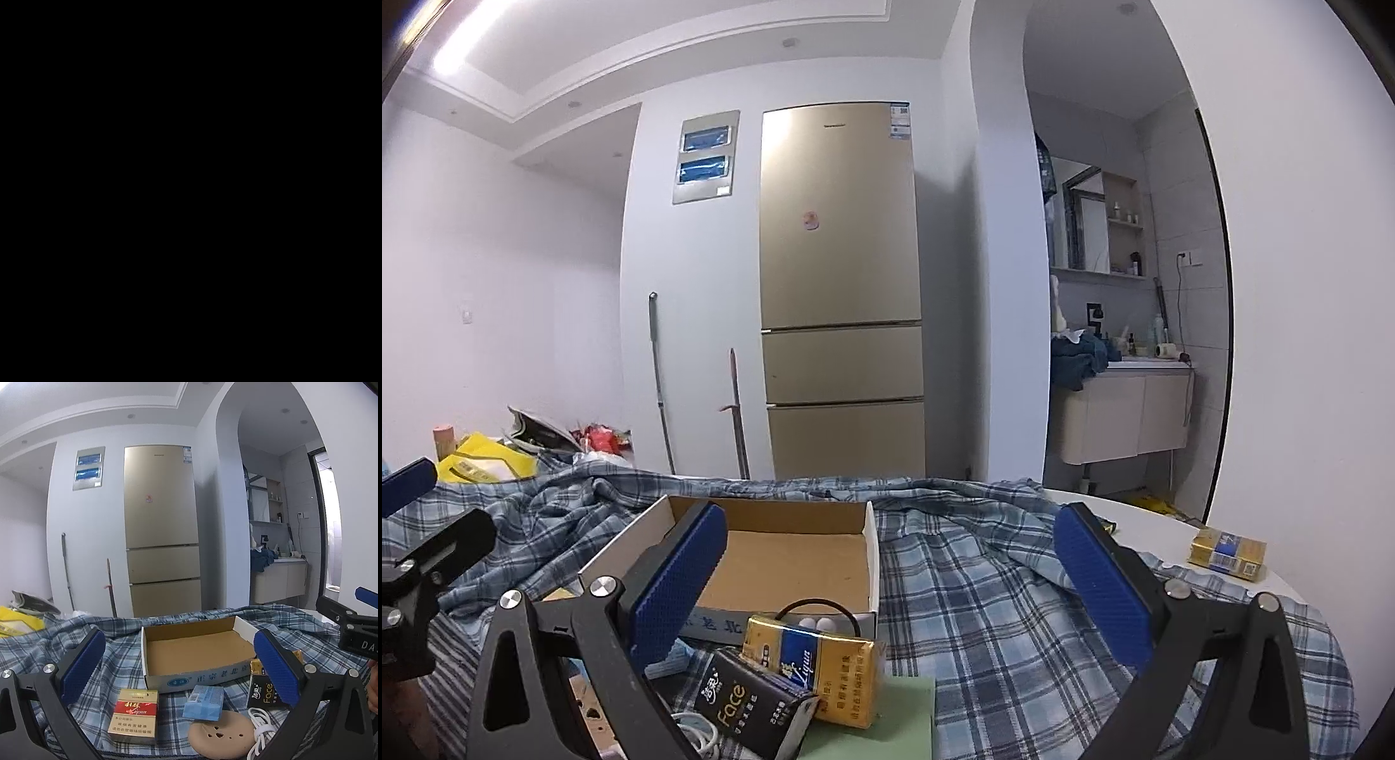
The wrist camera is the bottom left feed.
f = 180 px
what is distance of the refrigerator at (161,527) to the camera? The camera sees the refrigerator at (161,527) at a depth of 1.23 metres.
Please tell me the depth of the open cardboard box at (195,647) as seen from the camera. The distance from the camera to the open cardboard box at (195,647) is 0.37 metres.
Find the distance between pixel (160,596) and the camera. The photo places pixel (160,596) at a depth of 1.28 metres.
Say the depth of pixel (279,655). Pixel (279,655) is at a depth of 0.08 metres.
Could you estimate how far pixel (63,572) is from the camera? Pixel (63,572) sits 1.50 metres from the camera.
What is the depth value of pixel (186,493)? Pixel (186,493) lies at roughly 1.24 metres from the camera.
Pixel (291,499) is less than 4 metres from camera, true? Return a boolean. true
